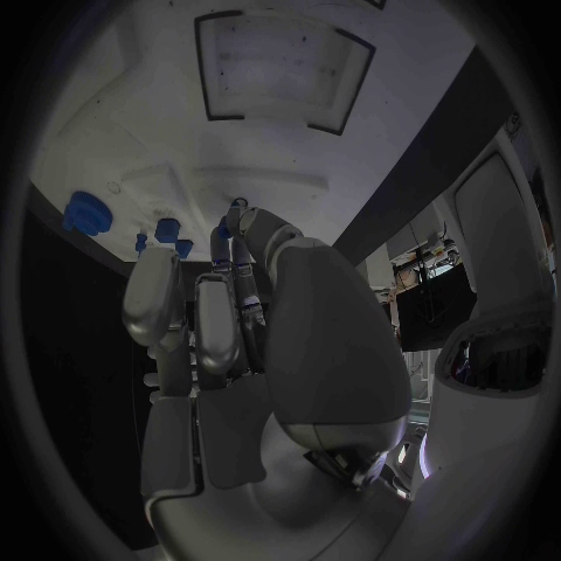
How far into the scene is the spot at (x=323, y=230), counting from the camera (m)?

around 0.180 metres

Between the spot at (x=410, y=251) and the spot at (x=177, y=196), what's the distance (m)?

around 1.094 metres

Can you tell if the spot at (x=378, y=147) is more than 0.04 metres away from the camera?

yes

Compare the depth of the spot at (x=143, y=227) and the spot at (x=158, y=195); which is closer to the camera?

the spot at (x=158, y=195)

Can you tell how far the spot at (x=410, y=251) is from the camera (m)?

around 0.740 metres

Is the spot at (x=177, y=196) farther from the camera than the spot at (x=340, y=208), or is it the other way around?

the spot at (x=340, y=208)

